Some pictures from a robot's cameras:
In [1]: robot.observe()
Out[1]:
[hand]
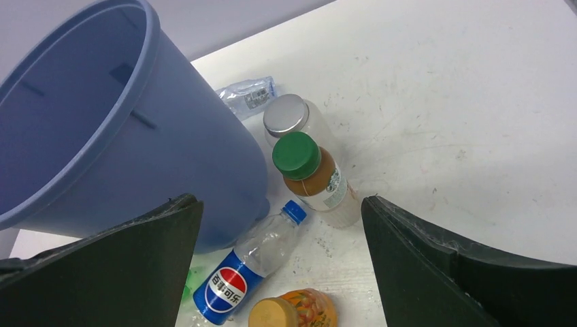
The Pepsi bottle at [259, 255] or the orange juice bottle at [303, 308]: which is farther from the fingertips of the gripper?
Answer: Pepsi bottle
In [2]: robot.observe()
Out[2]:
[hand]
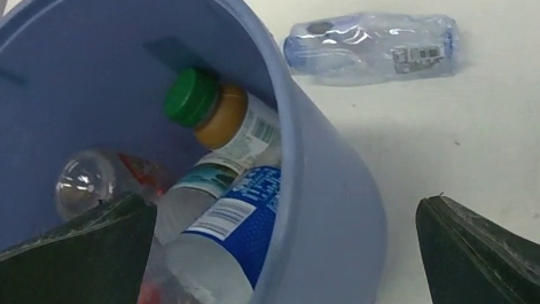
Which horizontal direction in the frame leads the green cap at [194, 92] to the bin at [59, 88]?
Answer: left
